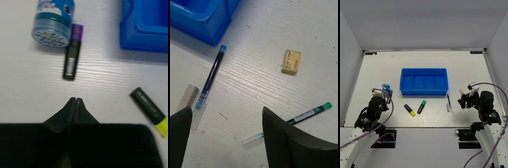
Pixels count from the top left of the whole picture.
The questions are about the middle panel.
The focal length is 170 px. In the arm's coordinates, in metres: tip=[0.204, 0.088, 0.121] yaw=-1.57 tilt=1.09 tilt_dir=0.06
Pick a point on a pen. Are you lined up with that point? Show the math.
Pen: pixel (210, 77)
Where the gripper would land if it went straight down: (236, 116)
Gap right in the picture ≈ -0.042 m
Gap up in the picture ≈ 0.060 m
Picture right, in the arm's axes = (cos(yaw), sin(yaw)) = (cos(-1.57), sin(-1.57)) = (0.001, -1.000)
Picture up, in the arm's axes = (-sin(yaw), cos(yaw)) = (1.000, 0.001)
Move = gap right × picture right + gap up × picture up = -0.042 × (0.001, -1.000) + 0.060 × (1.000, 0.001) = (0.060, 0.042) m
Goal = tip + move = (0.204, 0.088) + (0.060, 0.042) = (0.264, 0.130) m
Length of the move = √(0.060² + 0.042²) = 0.073 m
Lined up (within 0.02 m)? 0.073 ≥ 0.02, so no
